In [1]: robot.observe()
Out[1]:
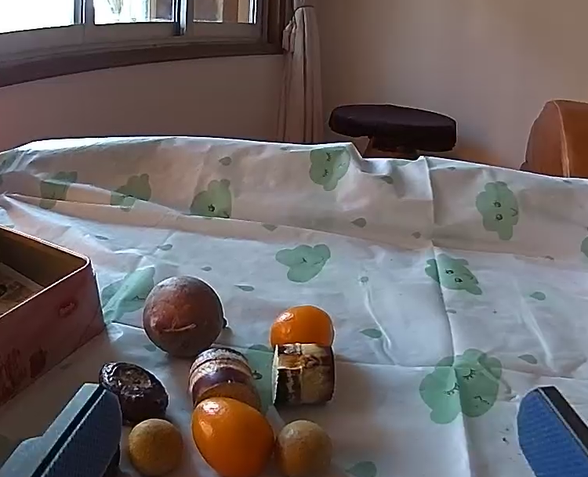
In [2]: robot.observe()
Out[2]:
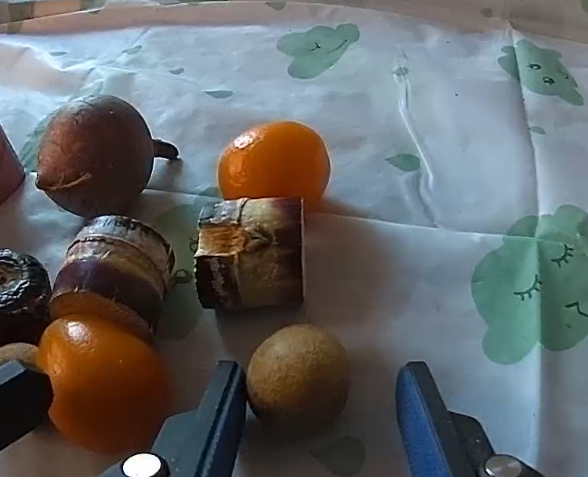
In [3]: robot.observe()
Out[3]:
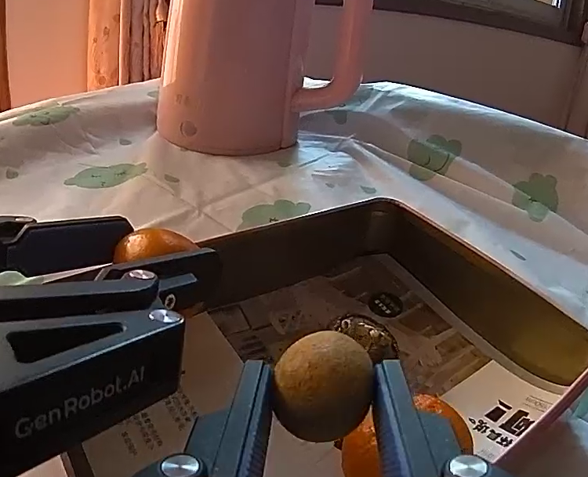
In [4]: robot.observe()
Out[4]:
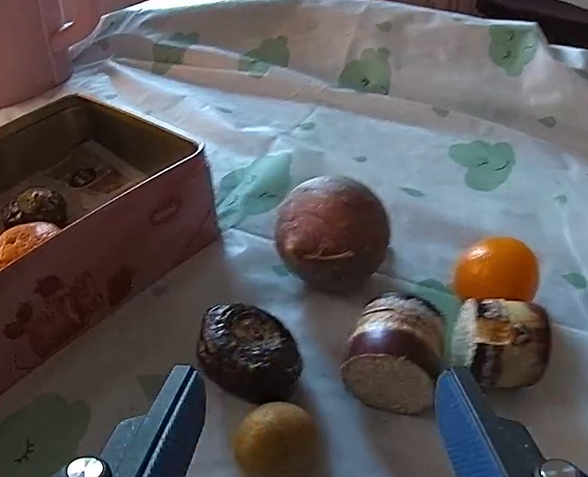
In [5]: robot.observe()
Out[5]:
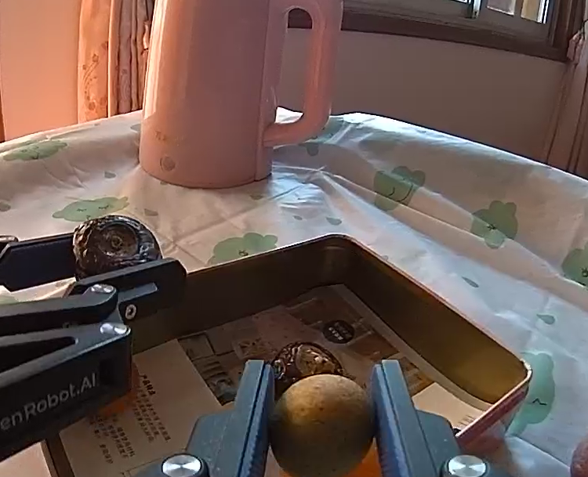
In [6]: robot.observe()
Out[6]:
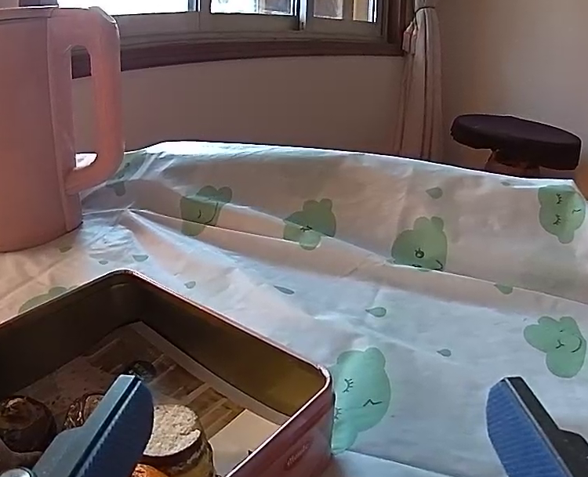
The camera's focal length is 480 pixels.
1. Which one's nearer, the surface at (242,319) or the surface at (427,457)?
Between the surface at (427,457) and the surface at (242,319), the nearer to the camera turns out to be the surface at (427,457).
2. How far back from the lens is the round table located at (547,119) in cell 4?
The distance from the camera to the round table located at (547,119) in cell 4 comes out to 31.5 cm.
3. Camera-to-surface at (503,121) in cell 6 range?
The surface at (503,121) in cell 6 lies at roughly 204.0 cm from the camera.
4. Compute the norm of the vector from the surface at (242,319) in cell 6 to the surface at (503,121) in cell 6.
Straight-line distance, the surface at (242,319) in cell 6 to the surface at (503,121) in cell 6: 209.7 cm.
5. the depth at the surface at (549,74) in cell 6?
The range from the camera to the surface at (549,74) in cell 6 is 205.4 cm.
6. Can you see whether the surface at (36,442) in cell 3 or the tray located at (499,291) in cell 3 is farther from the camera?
Seen from the camera, of the surface at (36,442) in cell 3 and the tray located at (499,291) in cell 3 the further one is the tray located at (499,291) in cell 3.
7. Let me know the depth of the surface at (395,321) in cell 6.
The z-distance from the camera to the surface at (395,321) in cell 6 is 29.8 cm.
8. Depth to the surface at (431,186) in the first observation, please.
The range from the camera to the surface at (431,186) in the first observation is 46.2 cm.
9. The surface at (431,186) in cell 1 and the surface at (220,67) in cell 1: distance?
The distance separating the surface at (431,186) in cell 1 and the surface at (220,67) in cell 1 is roughly 174.7 cm.
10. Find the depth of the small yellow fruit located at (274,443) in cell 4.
The small yellow fruit located at (274,443) in cell 4 has a depth from the camera of 13.0 cm.
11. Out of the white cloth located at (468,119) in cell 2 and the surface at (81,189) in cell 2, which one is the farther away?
Of the white cloth located at (468,119) in cell 2 and the surface at (81,189) in cell 2, the more distant from the viewpoint is the white cloth located at (468,119) in cell 2.
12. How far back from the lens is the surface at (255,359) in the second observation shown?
As far as I can tell, the surface at (255,359) in the second observation shown is 11.7 cm from the camera.
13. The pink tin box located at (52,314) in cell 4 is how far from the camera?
Relative to the camera, the pink tin box located at (52,314) in cell 4 sits at a depth of 17.5 cm.
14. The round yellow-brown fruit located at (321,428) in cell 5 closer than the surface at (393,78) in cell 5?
Yes.
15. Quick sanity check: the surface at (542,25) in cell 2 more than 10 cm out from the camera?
Yes.
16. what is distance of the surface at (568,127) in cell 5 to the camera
From the lens, the surface at (568,127) in cell 5 is about 199.5 cm away.
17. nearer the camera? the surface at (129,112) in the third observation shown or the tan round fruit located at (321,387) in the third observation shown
Measured from the camera, the closer of the surface at (129,112) in the third observation shown and the tan round fruit located at (321,387) in the third observation shown is the tan round fruit located at (321,387) in the third observation shown.
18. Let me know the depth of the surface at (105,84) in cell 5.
The picture puts the surface at (105,84) in cell 5 at a depth of 93.1 cm.
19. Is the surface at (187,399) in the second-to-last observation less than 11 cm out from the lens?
No.
